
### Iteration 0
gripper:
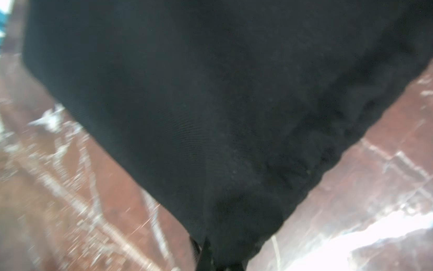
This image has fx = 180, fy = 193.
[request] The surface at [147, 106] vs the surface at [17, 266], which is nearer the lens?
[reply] the surface at [147, 106]
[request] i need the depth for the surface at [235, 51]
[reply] approximately 10.2cm
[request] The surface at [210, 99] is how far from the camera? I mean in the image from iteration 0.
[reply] approximately 10.7cm

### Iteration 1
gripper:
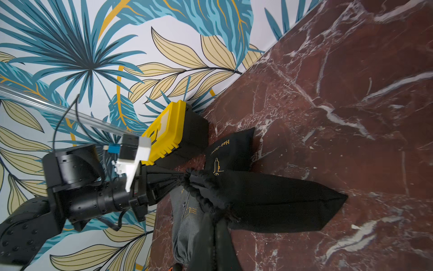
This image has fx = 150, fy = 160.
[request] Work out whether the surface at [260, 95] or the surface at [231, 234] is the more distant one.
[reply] the surface at [260, 95]
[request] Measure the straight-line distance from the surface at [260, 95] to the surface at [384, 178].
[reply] approximately 33.2cm
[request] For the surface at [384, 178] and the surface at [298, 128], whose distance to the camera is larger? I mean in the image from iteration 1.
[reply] the surface at [298, 128]
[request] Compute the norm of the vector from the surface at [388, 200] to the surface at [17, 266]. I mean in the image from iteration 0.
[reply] approximately 38.5cm
